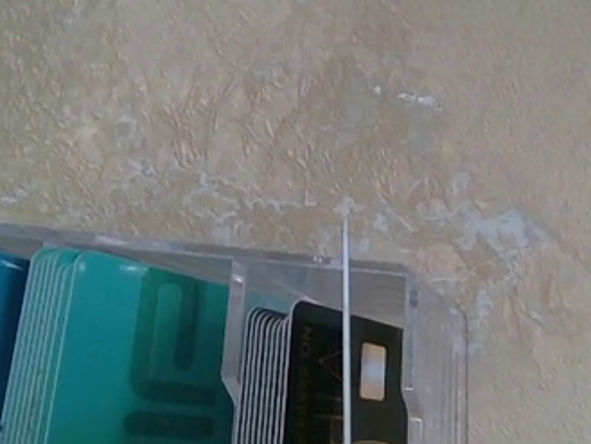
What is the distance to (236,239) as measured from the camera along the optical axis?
0.606 ft

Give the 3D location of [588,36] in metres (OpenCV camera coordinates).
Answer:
(0.085, -0.054, 0.197)

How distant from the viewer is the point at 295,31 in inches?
7.96

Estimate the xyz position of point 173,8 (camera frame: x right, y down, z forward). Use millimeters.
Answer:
(-35, -62, 207)

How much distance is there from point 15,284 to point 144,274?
22 mm

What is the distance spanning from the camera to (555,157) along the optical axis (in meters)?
0.187

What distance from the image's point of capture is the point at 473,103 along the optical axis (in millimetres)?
193

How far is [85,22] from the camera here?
0.207m

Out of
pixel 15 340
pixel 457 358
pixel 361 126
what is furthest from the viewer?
pixel 361 126

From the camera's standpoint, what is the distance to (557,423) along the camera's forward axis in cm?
16.7

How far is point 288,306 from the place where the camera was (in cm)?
12.8

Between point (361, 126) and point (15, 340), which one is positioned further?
point (361, 126)

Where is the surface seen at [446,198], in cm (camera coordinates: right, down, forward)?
(4.0, -0.6, 18.5)

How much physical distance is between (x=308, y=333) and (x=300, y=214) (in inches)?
2.53

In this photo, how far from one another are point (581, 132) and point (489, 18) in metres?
0.043

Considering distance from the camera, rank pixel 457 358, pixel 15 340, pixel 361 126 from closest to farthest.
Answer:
1. pixel 15 340
2. pixel 457 358
3. pixel 361 126

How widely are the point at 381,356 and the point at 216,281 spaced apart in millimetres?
34

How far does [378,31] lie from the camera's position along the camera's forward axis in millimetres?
201

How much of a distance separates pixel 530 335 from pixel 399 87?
76 mm

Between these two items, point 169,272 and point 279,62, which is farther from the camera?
point 279,62

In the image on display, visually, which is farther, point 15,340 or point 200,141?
point 200,141

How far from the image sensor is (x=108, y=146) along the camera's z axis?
7.66 inches

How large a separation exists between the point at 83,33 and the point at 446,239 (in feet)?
0.391
